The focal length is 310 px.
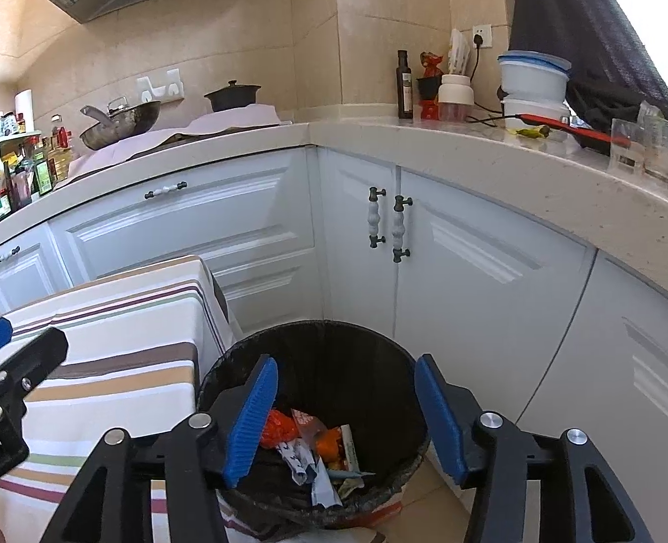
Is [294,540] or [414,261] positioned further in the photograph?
[414,261]

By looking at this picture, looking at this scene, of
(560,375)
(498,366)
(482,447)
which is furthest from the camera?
(498,366)

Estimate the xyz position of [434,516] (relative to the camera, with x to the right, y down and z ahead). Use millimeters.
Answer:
(227, 562, 507)

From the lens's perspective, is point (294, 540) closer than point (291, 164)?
Yes

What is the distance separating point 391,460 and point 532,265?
298 mm

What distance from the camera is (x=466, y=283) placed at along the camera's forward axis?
39.4cm

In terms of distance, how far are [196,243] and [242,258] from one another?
0.143 m

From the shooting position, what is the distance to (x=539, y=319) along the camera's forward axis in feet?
0.927

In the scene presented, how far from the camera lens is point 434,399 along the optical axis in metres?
0.091

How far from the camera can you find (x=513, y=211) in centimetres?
28.6

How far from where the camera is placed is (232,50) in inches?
38.84

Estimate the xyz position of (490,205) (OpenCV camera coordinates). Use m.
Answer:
(0.180, -0.079, 0.315)

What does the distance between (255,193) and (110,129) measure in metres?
0.540

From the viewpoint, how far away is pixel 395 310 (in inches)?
24.41

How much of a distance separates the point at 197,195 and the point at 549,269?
776 mm

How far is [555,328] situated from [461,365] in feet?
0.671

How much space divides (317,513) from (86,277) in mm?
886

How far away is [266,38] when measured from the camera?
3.321 feet

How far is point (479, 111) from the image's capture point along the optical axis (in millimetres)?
782

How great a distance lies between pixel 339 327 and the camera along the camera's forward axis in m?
0.416

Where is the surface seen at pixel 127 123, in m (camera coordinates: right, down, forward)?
(-0.647, -0.468, 0.711)

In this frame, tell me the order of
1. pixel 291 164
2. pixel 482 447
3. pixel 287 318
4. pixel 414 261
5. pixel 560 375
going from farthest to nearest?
pixel 287 318 → pixel 291 164 → pixel 414 261 → pixel 560 375 → pixel 482 447
